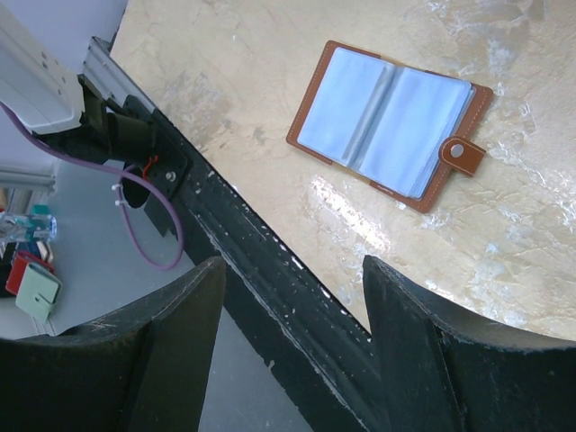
Input: I need to center on the card holder located at (461,155). Shift left or right? Format: JSON
Output: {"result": "right"}
Input: How much farther forward along the gripper's pointing direction is the card holder located at (461,155) than the fingertips, in inches? Format: JSON
Output: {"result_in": 4.4}
